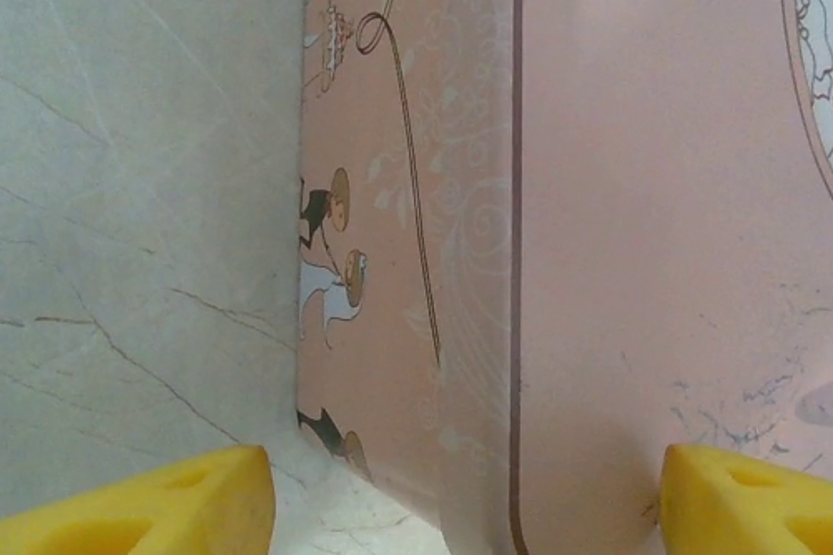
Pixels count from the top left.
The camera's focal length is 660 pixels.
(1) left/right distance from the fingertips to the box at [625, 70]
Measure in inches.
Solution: right: 0.9
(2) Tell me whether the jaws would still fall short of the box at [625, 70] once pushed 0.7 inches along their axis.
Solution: Yes.
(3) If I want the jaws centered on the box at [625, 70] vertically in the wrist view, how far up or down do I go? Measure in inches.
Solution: up: 2.0
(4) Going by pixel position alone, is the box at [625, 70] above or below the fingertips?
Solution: Above.
